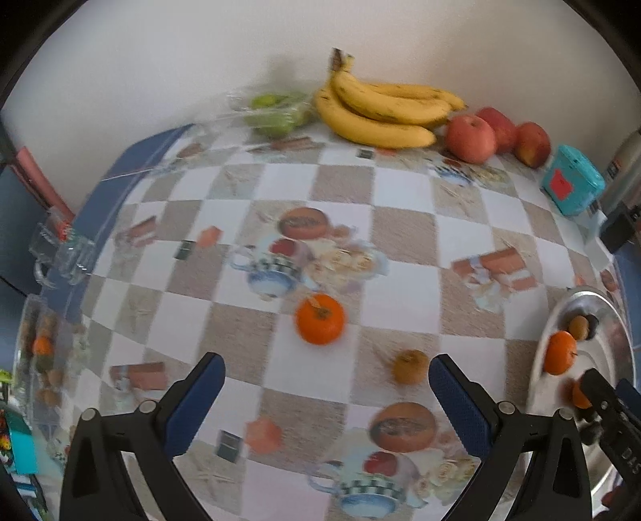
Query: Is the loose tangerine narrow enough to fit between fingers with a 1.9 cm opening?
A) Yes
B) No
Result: B
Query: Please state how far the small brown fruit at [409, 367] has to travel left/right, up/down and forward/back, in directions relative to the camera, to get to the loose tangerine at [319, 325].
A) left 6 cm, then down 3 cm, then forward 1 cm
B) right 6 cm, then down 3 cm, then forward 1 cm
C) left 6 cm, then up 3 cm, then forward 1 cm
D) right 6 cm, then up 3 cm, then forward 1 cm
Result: C
